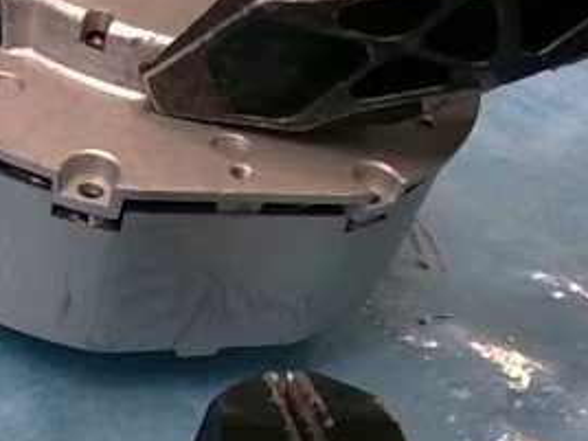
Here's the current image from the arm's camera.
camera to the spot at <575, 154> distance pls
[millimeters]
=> 231 millimeters
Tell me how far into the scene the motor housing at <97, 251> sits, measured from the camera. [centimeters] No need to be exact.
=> 10 centimeters
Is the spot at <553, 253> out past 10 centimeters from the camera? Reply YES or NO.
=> YES
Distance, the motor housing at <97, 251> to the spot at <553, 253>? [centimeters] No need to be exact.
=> 12 centimeters
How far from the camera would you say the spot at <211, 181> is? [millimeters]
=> 99 millimeters
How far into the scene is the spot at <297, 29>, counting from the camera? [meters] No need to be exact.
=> 0.10 meters
